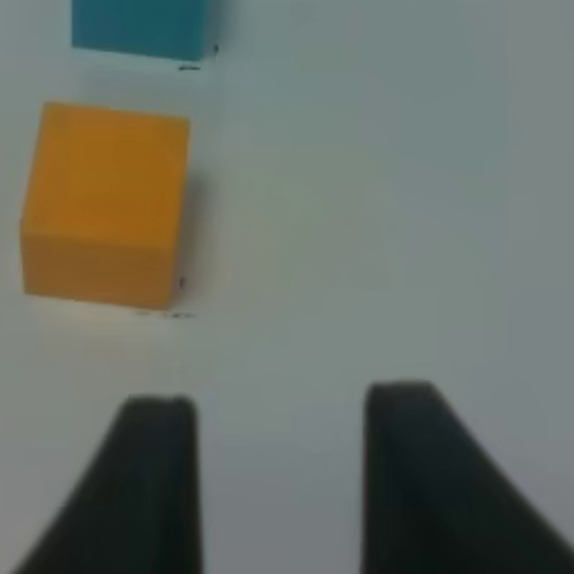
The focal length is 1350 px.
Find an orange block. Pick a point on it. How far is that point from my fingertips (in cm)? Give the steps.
Where the fingertips would meet: pixel (266, 467), depth: about 12.0 cm
Orange block: pixel (111, 167), depth: about 35.6 cm
Ahead = object depth - fingertip depth = 35.6 - 12.0 = 23.6 cm
Right of the fingertips: about -3.2 cm
Down from the fingertips: about -1.8 cm
Total distance = sqrt(ahead^2 + right^2 + down^2) = sqrt(23.6^2 + (-3.2)^2 + (-1.8)^2) = 23.9 cm
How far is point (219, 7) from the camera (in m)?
0.437
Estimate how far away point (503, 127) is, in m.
0.416
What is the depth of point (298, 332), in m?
0.374
